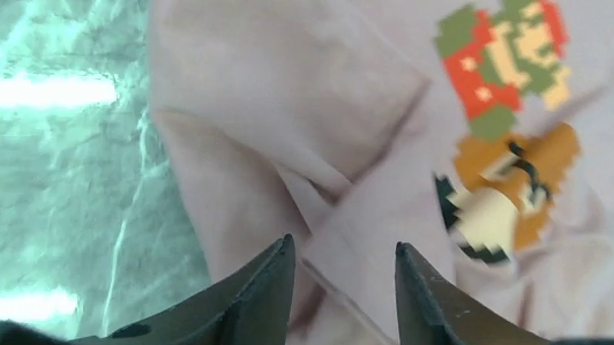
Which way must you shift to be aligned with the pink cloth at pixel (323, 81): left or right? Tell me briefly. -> The answer is left.
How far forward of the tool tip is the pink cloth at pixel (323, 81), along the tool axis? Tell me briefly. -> Approximately 11.1 cm.
